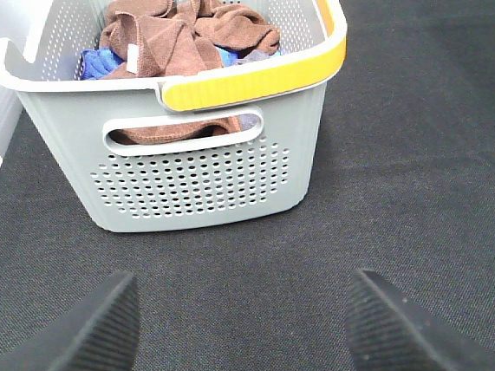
Question: Which is closer to the end-of-arm tool, the blue cloth at 96,63 or the grey basket at 198,187? Answer in a sentence.
Answer: Out of the blue cloth at 96,63 and the grey basket at 198,187, the TCP is closer to the grey basket.

